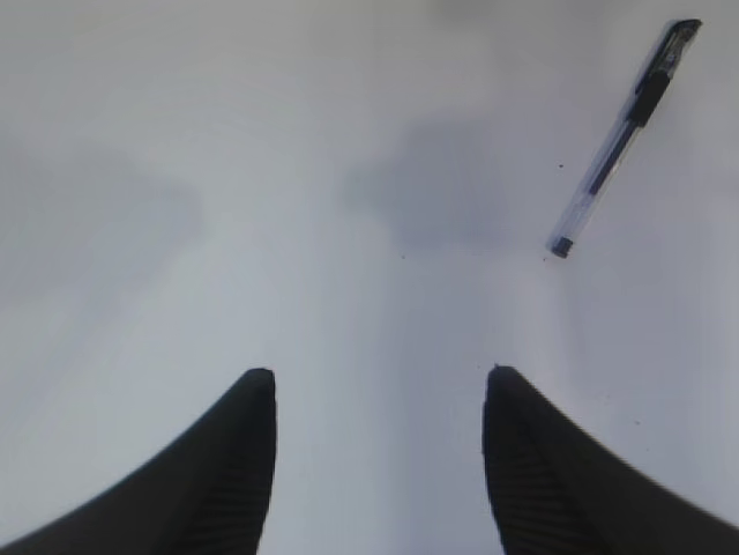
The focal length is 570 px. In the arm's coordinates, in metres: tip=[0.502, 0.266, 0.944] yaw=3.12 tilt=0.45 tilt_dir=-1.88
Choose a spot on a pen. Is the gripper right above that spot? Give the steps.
Pen: at (658, 75)
Where the gripper would land: (329, 342)
Offset right in the image ≈ 0.174 m
Offset up in the image ≈ 0.144 m
Image right, in the arm's axes = (cos(yaw), sin(yaw)) = (cos(3.12), sin(3.12)) = (-1.000, 0.022)
Image up, in the arm's axes = (-sin(yaw), cos(yaw)) = (-0.022, -1.000)
Move = offset right · image right + offset up · image up = 0.174 · (-1.000, 0.022) + 0.144 · (-0.022, -1.000) = (-0.177, -0.140) m
Goal = tip + move = (0.502, 0.266) + (-0.177, -0.140) = (0.325, 0.126) m
Distance to move = √((-0.177)² + (-0.140)²) = 0.226 m
Lined up (within 0.02 m)? 0.226 ≥ 0.02, so no
